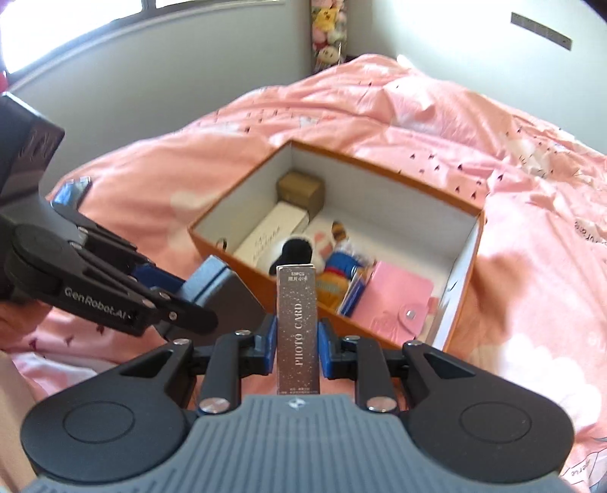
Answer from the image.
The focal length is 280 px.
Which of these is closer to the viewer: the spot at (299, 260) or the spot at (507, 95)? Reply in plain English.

The spot at (299, 260).

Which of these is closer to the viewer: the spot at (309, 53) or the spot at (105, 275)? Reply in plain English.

The spot at (105, 275).

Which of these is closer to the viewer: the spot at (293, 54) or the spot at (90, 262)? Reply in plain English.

The spot at (90, 262).

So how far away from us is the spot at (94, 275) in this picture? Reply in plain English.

110 millimeters or so.

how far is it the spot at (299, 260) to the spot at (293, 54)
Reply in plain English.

Looks like 2052 millimeters.

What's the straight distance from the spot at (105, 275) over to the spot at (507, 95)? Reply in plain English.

That's roughly 2183 millimeters.

